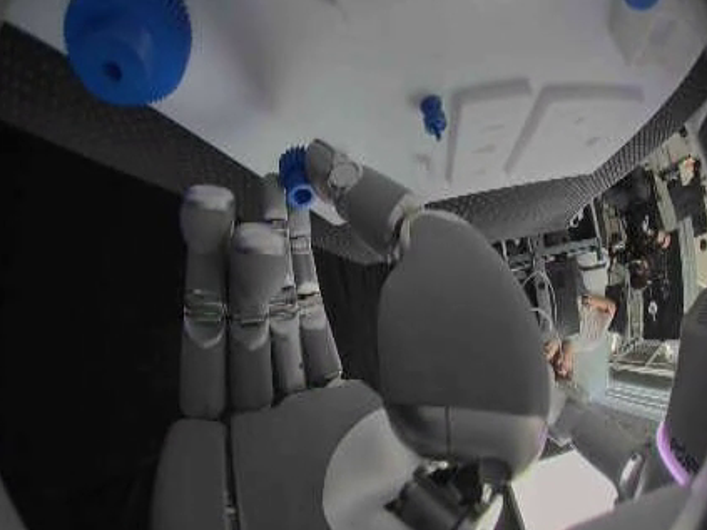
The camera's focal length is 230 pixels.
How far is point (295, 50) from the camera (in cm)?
8.9
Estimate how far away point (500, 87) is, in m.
0.104
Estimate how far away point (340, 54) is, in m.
0.093
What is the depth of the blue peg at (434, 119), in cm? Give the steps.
True size: about 2.3 cm
Edge pixels: (429, 96), (439, 140)
Size in pixels = sqrt((439 - 429)^2 + (140 - 96)^2) = 45 px
Depth = focal length * true size / size in pixels = 230 * 2.3 / 45 = 11.8 cm
